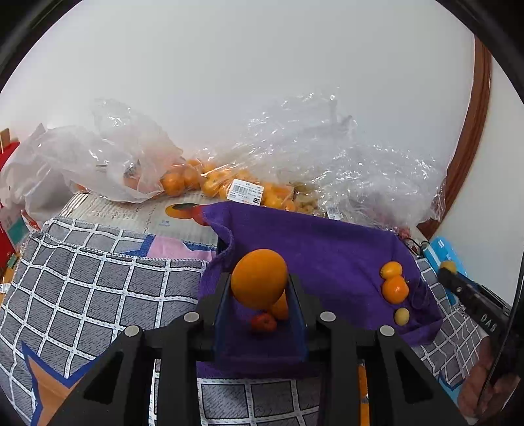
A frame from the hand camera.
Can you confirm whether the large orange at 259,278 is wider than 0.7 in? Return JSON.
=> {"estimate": true}
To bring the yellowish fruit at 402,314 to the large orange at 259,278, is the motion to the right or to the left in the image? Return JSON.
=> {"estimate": "left"}
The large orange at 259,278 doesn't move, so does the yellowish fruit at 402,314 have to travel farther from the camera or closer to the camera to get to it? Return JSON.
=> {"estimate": "closer"}
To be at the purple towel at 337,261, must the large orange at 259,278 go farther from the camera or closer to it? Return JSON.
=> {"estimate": "farther"}
